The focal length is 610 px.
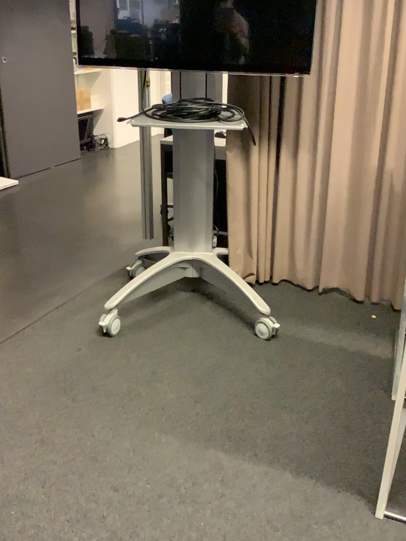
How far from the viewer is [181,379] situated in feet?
8.78

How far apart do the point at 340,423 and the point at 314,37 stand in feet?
6.07

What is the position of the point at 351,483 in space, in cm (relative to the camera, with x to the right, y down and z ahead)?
(50, 71, 210)

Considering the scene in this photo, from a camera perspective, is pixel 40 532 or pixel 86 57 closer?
pixel 40 532

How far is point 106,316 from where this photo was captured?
9.82 feet

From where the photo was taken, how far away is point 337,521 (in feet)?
6.39

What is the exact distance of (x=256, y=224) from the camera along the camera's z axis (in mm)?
3431

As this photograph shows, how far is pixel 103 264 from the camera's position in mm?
3831

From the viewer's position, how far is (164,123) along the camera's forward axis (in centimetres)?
281

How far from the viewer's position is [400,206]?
313 centimetres

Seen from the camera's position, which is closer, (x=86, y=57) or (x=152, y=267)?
(x=86, y=57)

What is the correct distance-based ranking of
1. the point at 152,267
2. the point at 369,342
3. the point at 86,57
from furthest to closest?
1. the point at 152,267
2. the point at 369,342
3. the point at 86,57

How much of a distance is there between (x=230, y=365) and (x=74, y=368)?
69 cm

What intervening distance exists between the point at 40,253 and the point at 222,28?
1965 millimetres

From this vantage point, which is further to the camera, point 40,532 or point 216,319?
point 216,319

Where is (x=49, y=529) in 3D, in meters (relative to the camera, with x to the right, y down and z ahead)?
(-0.47, 0.79, 1.92)

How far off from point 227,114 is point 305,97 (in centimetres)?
53

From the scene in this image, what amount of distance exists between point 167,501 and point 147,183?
1.87 metres

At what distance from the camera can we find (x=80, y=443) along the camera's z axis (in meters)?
2.28

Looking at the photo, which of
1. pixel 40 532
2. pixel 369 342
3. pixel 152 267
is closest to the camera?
pixel 40 532

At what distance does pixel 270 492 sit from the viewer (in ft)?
6.76

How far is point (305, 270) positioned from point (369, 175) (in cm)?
65

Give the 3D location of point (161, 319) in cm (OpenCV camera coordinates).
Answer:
(-21, 25, 317)
